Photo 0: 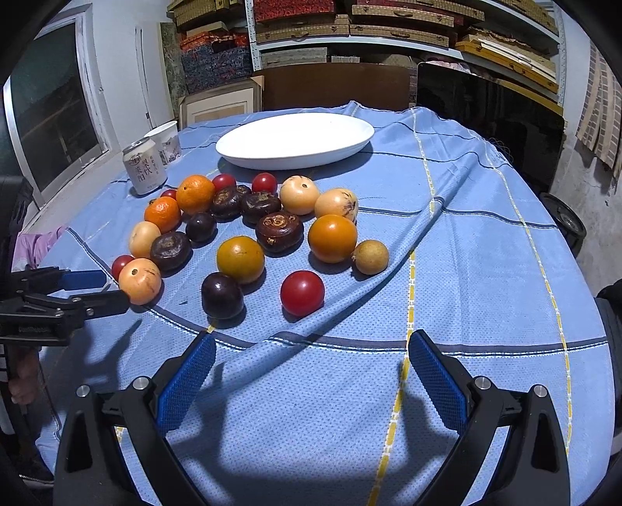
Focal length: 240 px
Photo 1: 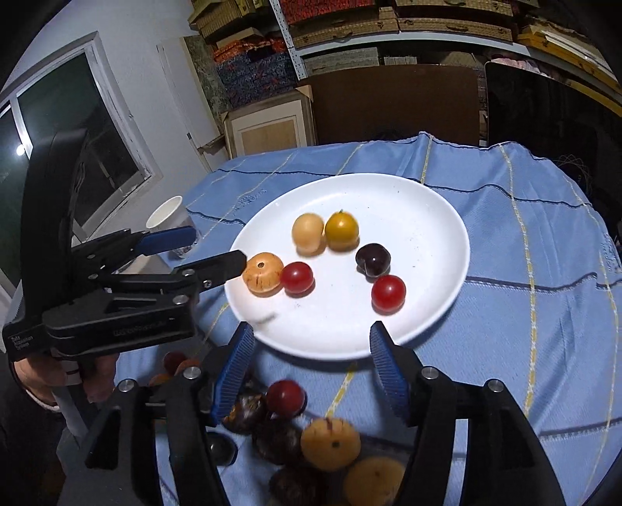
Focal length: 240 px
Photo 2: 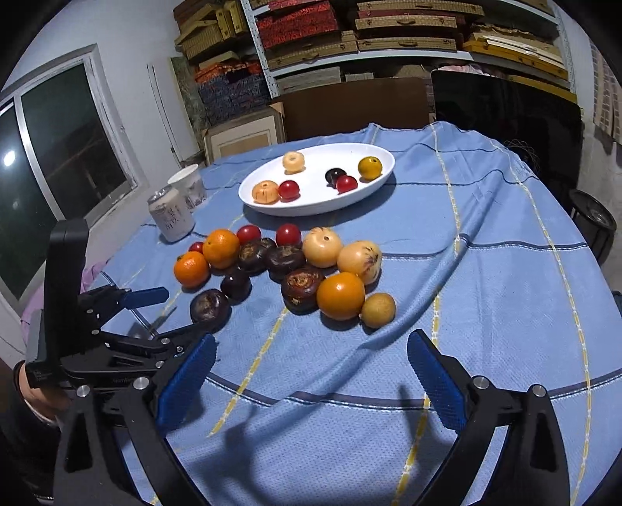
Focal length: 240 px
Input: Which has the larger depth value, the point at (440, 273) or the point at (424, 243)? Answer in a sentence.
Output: Comparing the point at (424, 243) and the point at (440, 273), the more distant object is the point at (424, 243).
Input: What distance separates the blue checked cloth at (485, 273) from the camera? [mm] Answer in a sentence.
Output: Along the camera's viewing axis, the blue checked cloth at (485, 273) is 184mm out.
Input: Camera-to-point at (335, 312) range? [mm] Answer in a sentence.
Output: From the lens, the point at (335, 312) is about 178mm away.
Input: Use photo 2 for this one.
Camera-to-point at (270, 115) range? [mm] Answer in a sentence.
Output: The picture puts the point at (270, 115) at a depth of 1208mm.
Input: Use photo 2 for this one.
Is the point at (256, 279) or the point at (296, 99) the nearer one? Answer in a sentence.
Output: Comparing how far the point at (256, 279) and the point at (296, 99) are from the camera, the nearer is the point at (256, 279).
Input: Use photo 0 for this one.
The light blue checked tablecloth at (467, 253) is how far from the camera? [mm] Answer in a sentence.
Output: The light blue checked tablecloth at (467, 253) sits 186mm from the camera.
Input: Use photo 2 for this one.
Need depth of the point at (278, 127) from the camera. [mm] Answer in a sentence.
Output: In camera coordinates, the point at (278, 127) has a depth of 1233mm.
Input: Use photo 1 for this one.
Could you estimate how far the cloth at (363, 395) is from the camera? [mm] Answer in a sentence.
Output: Measured from the camera, the cloth at (363, 395) is 163mm away.
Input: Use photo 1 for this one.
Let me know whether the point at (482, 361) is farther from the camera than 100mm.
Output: yes
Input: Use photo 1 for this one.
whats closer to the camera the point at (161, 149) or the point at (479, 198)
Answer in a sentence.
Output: Measured from the camera, the closer of the point at (161, 149) and the point at (479, 198) is the point at (479, 198).
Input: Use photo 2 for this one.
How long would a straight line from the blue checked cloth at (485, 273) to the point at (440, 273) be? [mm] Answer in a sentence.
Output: The straight-line distance between the blue checked cloth at (485, 273) and the point at (440, 273) is 56mm.
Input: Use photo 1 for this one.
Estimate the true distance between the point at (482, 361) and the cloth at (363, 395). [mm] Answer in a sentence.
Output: The distance from the point at (482, 361) to the cloth at (363, 395) is 102mm.
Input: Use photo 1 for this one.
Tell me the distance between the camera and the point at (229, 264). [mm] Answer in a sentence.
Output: Seen from the camera, the point at (229, 264) lies at a depth of 147mm.
